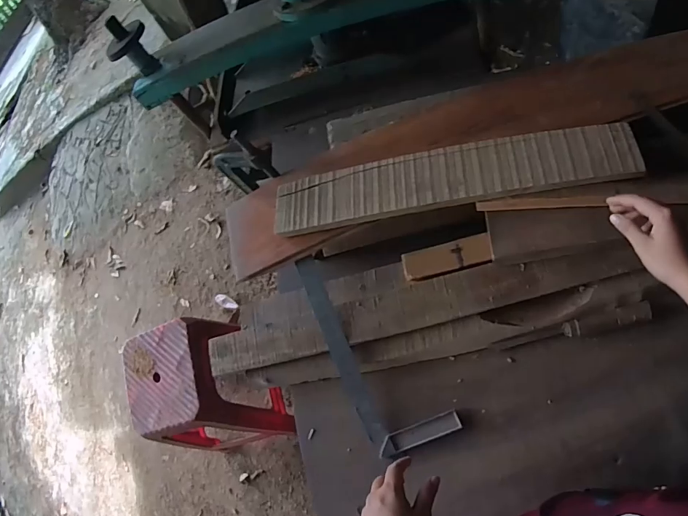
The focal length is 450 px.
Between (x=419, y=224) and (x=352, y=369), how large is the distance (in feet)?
0.696

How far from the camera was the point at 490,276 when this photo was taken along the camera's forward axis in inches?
21.36

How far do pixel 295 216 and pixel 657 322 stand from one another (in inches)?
19.85

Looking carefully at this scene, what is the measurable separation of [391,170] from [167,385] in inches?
33.25

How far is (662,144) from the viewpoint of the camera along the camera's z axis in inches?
17.65

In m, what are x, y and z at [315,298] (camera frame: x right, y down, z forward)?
(-0.039, 0.053, 0.600)

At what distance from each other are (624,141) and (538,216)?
0.486ft

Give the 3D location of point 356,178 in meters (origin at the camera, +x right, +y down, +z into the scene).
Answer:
(0.013, -0.102, 0.578)

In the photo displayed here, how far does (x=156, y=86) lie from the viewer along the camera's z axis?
0.671 metres

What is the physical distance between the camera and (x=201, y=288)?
1.768 meters

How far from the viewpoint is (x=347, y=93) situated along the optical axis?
72.0cm

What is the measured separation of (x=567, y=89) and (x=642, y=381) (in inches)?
16.45

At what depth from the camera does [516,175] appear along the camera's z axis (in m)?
0.496

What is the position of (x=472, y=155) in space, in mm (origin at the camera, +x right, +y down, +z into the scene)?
(154, -127, 526)

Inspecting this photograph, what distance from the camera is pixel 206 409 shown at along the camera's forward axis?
3.378 ft

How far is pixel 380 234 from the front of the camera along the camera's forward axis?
24.13 inches

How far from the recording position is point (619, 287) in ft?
1.616
